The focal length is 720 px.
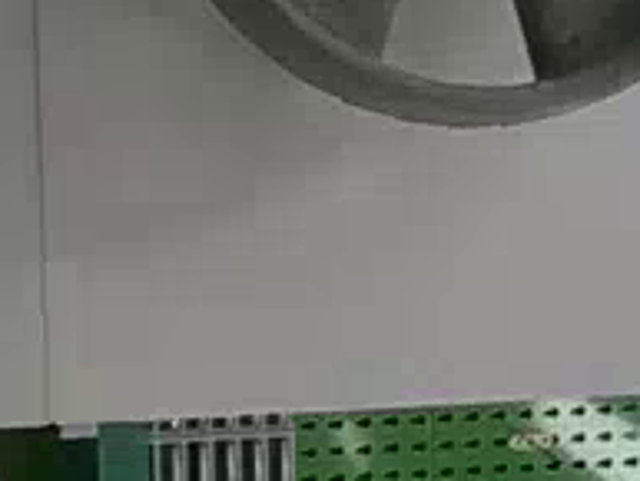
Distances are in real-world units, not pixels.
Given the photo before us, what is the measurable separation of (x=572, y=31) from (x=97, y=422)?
0.30 m

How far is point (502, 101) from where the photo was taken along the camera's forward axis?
0.29 meters

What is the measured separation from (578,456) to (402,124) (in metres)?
1.21

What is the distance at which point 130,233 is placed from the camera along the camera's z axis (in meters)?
0.37

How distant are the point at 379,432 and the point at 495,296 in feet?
3.23

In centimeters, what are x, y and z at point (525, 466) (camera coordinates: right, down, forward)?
(36.3, 40.7, 140.9)

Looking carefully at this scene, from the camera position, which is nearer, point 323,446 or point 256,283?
point 256,283

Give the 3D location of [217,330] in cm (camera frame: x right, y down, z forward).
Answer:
(-5.6, 4.7, 38.2)

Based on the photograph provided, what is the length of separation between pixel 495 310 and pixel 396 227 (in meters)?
0.07

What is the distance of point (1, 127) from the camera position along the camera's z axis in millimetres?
348

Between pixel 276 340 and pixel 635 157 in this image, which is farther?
pixel 635 157

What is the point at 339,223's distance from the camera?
39.1 cm

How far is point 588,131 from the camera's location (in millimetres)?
416

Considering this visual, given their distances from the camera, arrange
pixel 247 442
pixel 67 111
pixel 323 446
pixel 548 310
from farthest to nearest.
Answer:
pixel 323 446 → pixel 247 442 → pixel 548 310 → pixel 67 111

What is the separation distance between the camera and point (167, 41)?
0.36 metres

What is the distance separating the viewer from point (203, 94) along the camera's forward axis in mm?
369

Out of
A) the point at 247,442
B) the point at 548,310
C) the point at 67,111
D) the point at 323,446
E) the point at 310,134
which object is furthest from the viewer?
the point at 323,446

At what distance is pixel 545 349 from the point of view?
421mm

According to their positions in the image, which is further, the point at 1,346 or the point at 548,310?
the point at 548,310

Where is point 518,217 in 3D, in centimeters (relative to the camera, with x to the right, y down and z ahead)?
(10.5, -1.3, 41.2)

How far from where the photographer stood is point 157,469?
1.11 meters

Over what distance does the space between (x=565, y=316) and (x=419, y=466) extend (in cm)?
101.3

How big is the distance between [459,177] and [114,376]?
0.21 m
